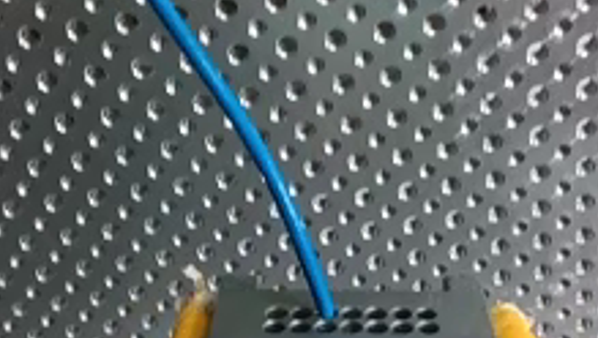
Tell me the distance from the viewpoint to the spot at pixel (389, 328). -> Approximately 11.4 centimeters
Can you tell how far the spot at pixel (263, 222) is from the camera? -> Approximately 38.7 centimeters
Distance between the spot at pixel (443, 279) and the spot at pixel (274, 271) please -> Approximately 8.4 centimeters
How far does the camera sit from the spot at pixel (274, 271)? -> Approximately 40.2 centimeters
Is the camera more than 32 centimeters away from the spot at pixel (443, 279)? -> Yes
